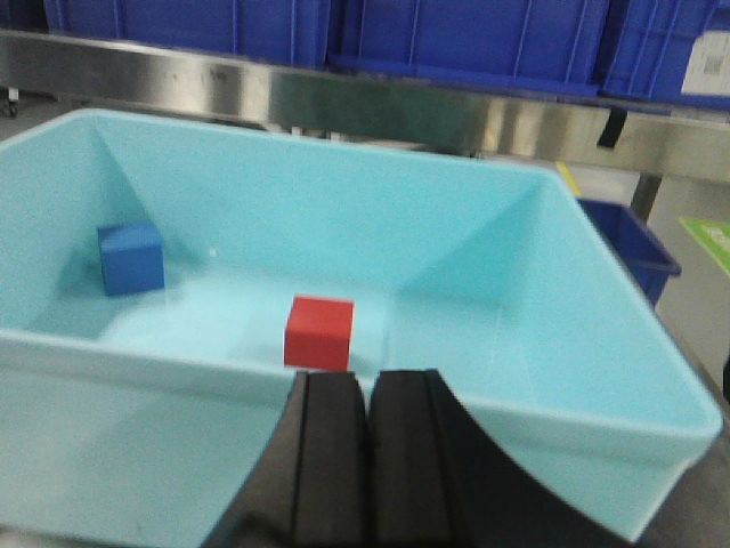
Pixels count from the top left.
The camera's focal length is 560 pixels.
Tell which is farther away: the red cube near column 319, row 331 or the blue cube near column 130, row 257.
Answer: blue cube
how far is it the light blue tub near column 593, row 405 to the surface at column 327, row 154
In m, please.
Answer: 0.221
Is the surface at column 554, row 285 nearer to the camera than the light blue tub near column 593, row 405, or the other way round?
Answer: light blue tub near column 593, row 405
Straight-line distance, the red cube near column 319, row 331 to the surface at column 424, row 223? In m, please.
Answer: 0.130
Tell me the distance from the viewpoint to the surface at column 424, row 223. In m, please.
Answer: 0.391
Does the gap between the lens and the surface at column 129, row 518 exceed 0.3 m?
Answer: no
